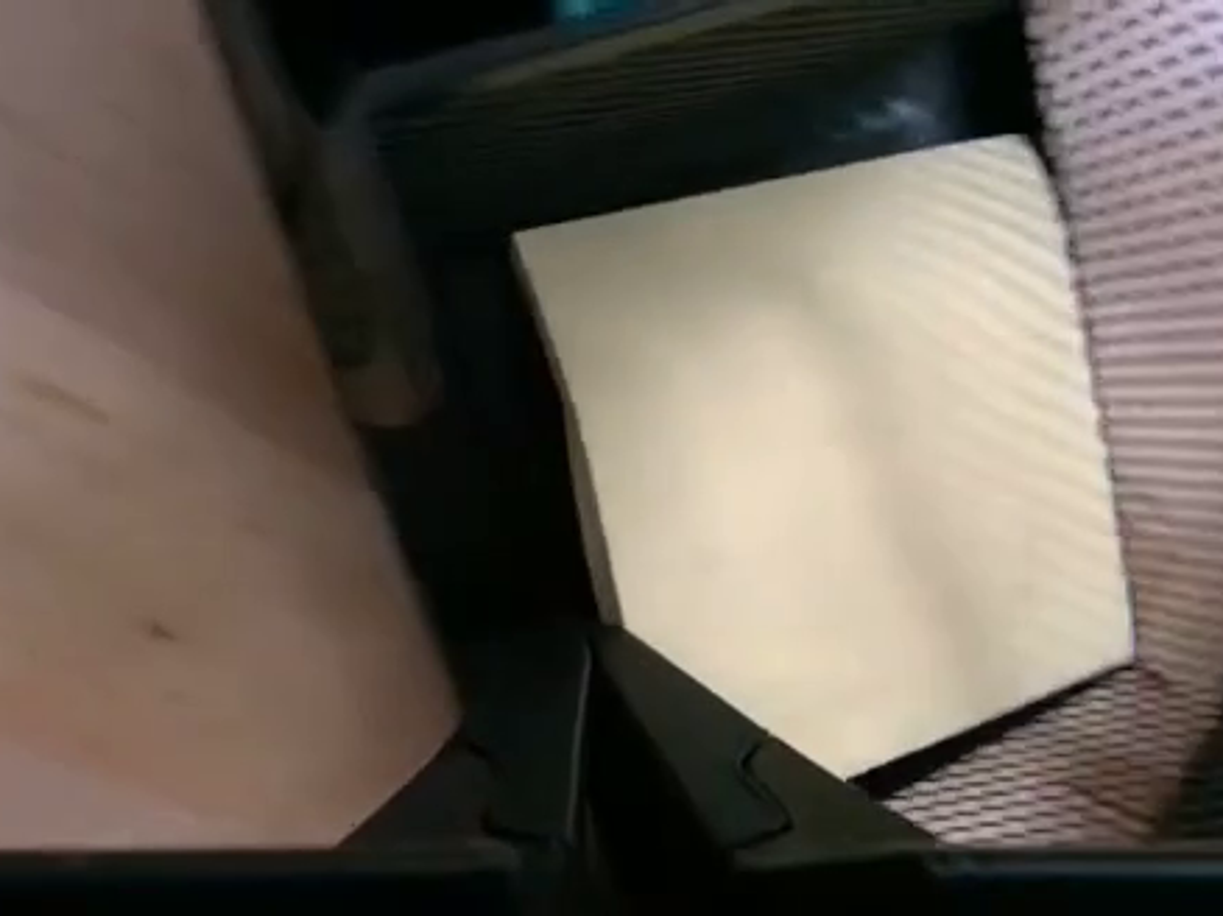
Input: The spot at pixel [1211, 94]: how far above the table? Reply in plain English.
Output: Its height is 1.7 centimeters.
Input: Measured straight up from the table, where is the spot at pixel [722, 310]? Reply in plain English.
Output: It's 0.0 centimeters up.
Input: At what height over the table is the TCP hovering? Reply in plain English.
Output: I'd estimate 1.7 centimeters.
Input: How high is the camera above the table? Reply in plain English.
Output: The camera is at 11.5 centimeters.
